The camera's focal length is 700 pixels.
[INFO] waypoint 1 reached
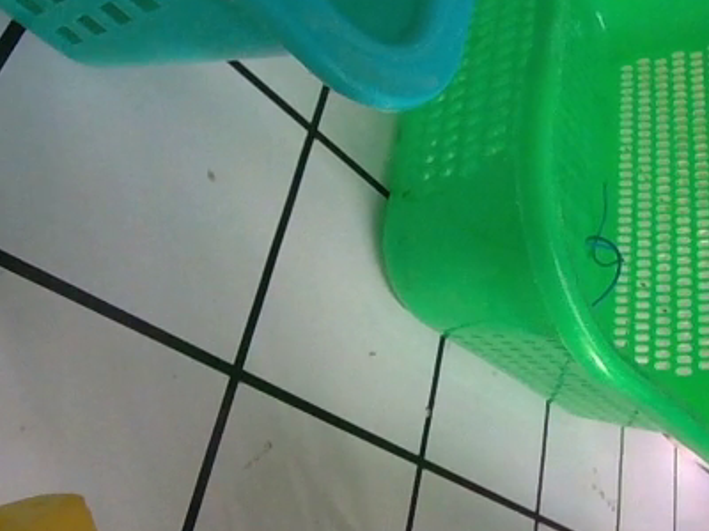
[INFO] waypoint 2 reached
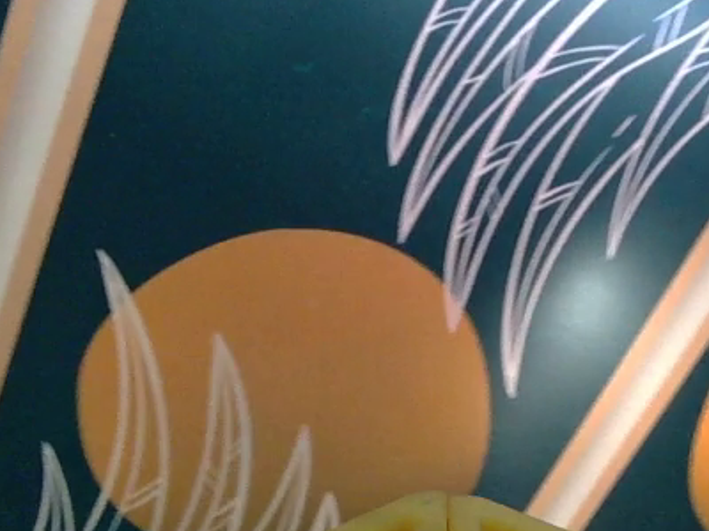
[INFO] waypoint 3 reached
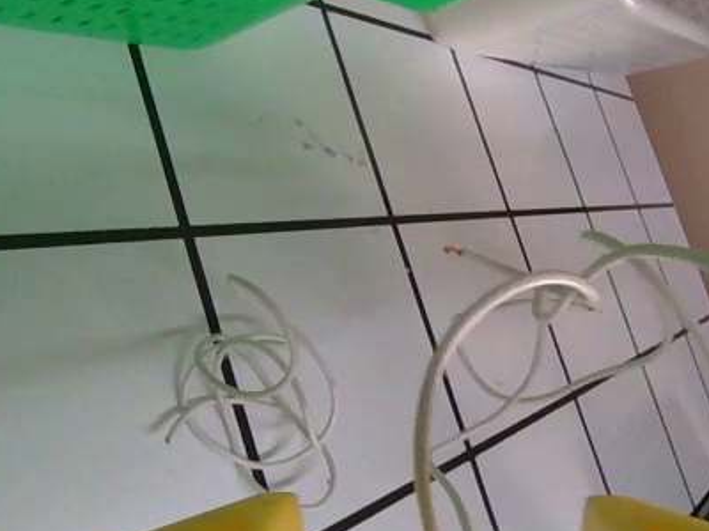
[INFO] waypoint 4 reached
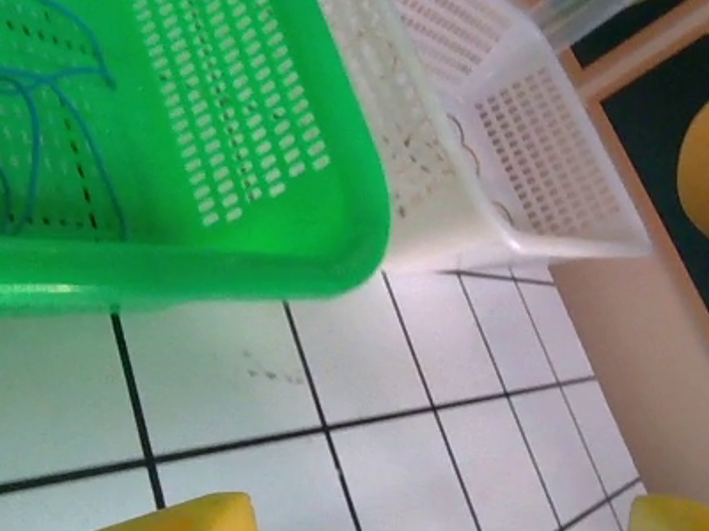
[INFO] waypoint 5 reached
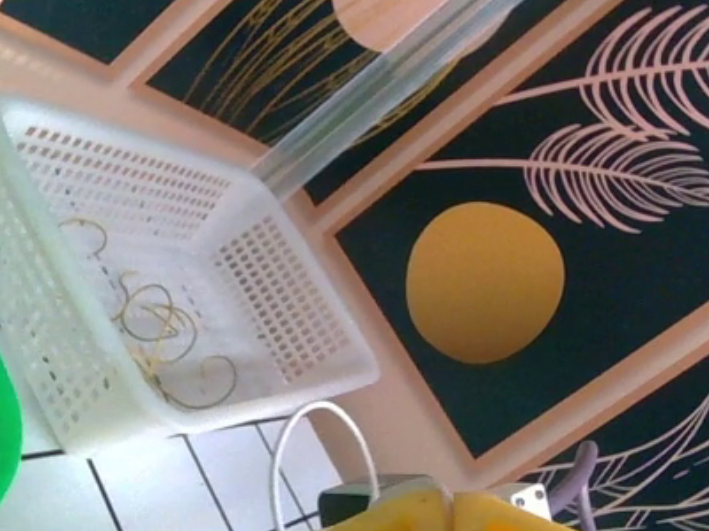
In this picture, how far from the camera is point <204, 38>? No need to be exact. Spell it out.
Sixty-six centimetres
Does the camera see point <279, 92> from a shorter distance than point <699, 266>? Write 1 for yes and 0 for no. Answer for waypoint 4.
1
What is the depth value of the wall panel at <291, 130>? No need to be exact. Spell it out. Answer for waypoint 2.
Thirty-four centimetres
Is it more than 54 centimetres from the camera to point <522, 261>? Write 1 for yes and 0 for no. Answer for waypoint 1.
0
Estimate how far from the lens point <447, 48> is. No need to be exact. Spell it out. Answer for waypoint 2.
Thirty-three centimetres
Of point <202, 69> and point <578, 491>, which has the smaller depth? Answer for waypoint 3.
Point <202, 69>
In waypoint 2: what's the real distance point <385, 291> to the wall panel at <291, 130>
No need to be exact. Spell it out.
Ten centimetres
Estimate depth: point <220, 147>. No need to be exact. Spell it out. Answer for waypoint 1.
Twenty-four centimetres
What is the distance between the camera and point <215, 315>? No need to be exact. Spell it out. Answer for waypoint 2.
Thirty-seven centimetres
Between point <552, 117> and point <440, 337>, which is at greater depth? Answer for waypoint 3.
Point <552, 117>
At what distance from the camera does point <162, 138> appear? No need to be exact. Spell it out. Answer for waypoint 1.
Twenty-two centimetres
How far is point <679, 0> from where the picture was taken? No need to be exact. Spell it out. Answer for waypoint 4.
Seventy centimetres
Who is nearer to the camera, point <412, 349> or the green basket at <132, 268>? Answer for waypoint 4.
The green basket at <132, 268>
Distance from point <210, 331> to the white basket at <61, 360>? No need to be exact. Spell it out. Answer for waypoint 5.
Twenty-six centimetres
